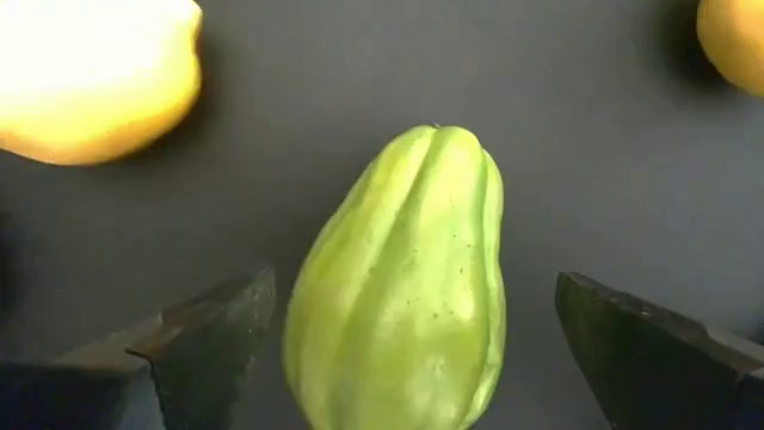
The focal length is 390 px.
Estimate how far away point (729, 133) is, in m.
0.16
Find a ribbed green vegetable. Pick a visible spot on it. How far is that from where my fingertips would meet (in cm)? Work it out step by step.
Where the fingertips would meet: pixel (422, 283), depth ≈ 10.9 cm
Ribbed green vegetable: pixel (406, 287), depth ≈ 9.8 cm
Ahead = object depth − fingertip depth = 9.8 − 10.9 = -1.1 cm
Right of the fingertips ≈ -0.5 cm
Down from the fingertips ≈ -0.1 cm
Total distance = √(ahead² + right² + down²) = √((-1.1)² + (-0.5)² + (-0.1)²) = 1.2 cm
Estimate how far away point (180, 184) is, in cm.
15.1
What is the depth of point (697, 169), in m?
0.16
